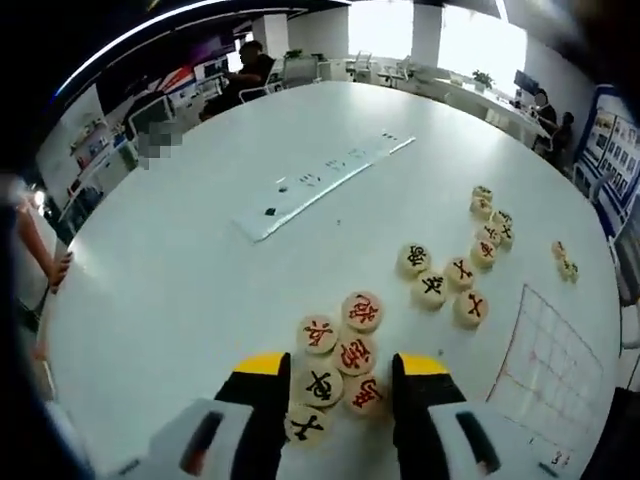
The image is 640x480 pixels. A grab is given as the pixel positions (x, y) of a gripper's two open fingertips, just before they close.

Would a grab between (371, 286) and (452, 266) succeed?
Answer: No

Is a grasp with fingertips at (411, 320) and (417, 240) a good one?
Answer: Yes

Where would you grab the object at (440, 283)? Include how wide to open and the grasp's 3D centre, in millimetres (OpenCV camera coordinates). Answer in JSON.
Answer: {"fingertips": [[398, 241], [439, 321]], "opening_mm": 74, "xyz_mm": [63, 14, 151]}

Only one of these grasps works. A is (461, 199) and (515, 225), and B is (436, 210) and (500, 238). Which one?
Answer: A

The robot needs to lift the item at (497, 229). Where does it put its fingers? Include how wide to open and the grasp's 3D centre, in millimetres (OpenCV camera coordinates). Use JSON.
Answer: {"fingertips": [[462, 199], [516, 232]], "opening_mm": 78, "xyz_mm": [177, -50, 189]}

